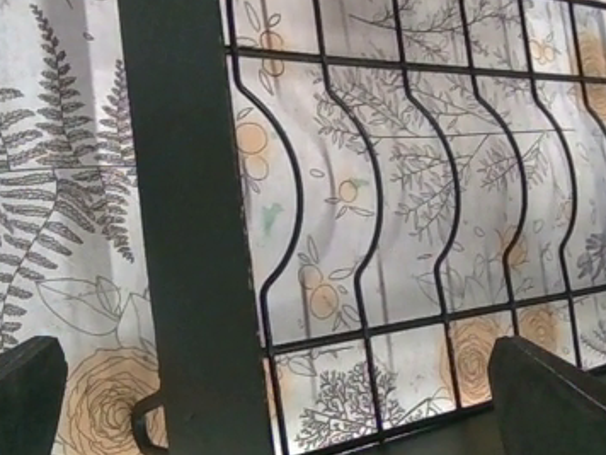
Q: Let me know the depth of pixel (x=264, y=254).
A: 0.242 metres, roughly.
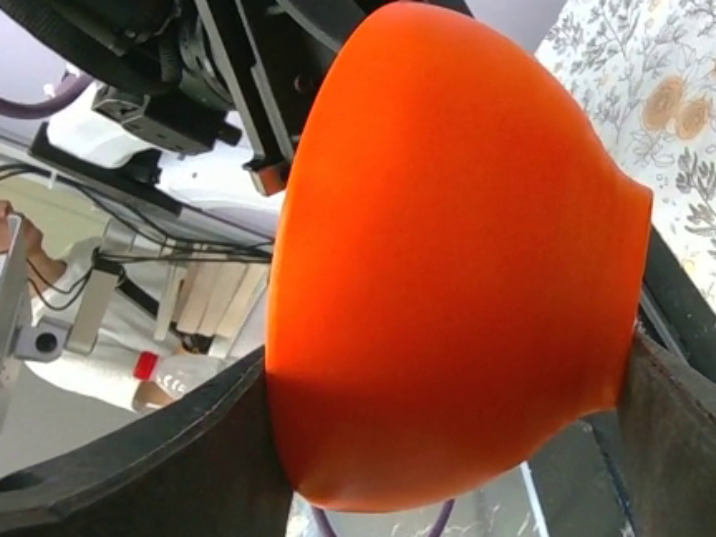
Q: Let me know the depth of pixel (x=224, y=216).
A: 0.821 metres, roughly.
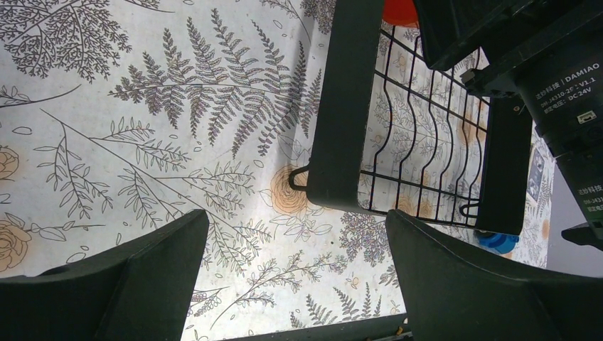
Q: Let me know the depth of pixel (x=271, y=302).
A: 0.236 metres, roughly.
